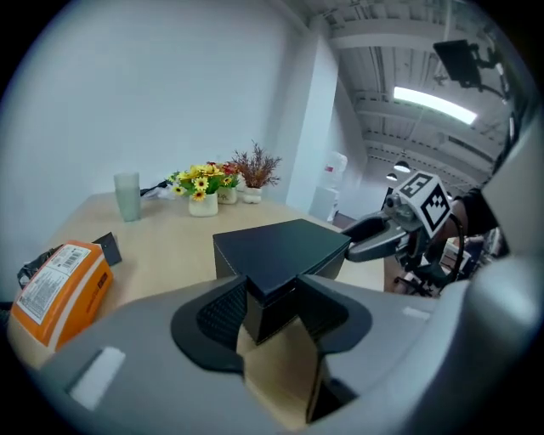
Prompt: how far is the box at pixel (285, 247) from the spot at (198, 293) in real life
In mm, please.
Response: 93

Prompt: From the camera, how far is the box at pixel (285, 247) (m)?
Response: 0.135

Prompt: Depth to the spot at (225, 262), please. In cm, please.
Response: 11.4

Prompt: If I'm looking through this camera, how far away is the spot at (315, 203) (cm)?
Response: 169.3

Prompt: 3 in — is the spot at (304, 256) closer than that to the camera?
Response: No.

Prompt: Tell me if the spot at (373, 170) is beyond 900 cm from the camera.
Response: No.

